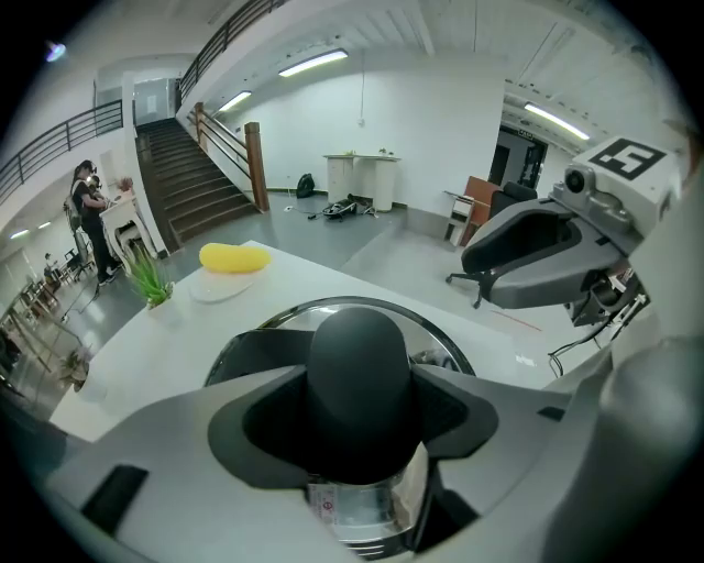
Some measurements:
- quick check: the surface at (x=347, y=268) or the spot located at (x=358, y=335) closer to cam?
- Going with the spot located at (x=358, y=335).
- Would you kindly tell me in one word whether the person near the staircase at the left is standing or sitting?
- Standing
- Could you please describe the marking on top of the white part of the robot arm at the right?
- A black and white square marker
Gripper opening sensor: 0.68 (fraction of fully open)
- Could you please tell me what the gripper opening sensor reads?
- 0.68 of fully open
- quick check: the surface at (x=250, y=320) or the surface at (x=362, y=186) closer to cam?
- It's the surface at (x=250, y=320).
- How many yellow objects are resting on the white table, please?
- One
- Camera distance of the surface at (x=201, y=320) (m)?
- Estimated at 0.19 m.
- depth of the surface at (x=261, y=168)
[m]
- Somewhere near 1.88 m.
